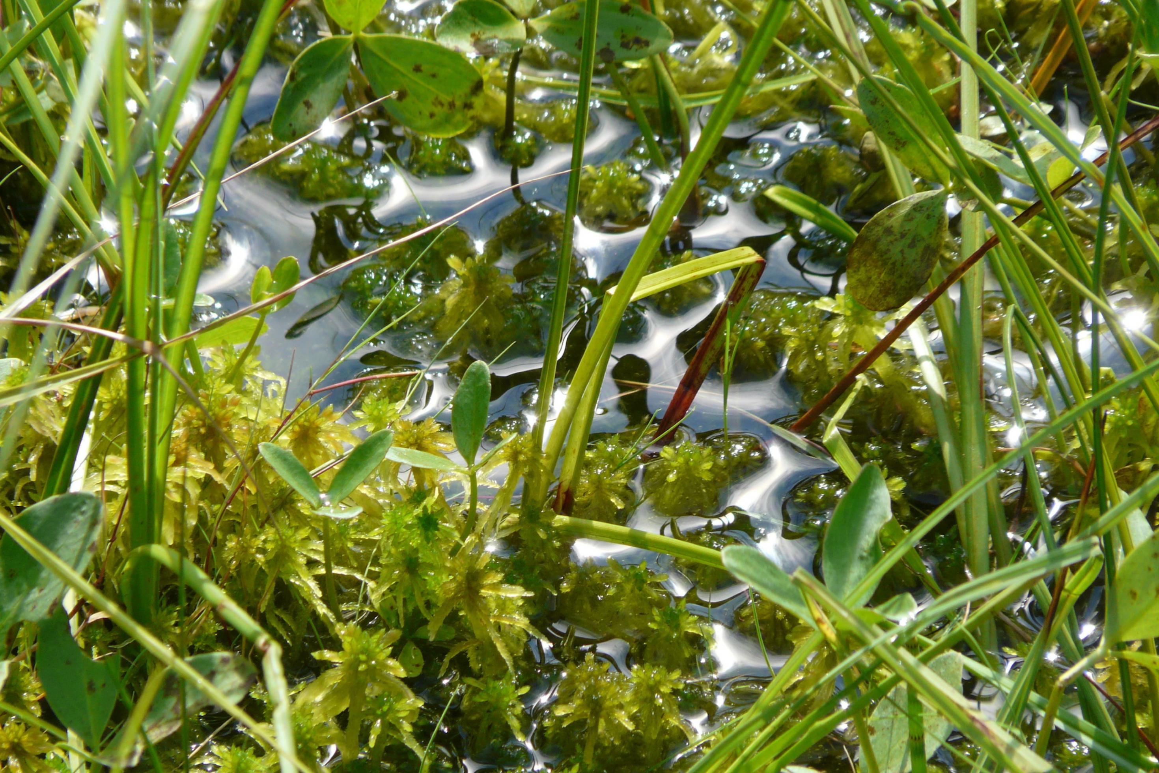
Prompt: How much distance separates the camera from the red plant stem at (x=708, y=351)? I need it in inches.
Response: approximately 13.9 inches

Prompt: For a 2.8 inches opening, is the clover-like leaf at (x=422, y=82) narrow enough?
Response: yes

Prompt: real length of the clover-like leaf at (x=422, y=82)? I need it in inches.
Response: approximately 1.8 inches

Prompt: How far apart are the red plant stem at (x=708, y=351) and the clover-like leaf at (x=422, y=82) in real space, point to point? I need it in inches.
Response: approximately 5.2 inches

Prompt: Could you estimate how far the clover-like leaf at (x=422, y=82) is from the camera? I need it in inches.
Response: approximately 14.1 inches

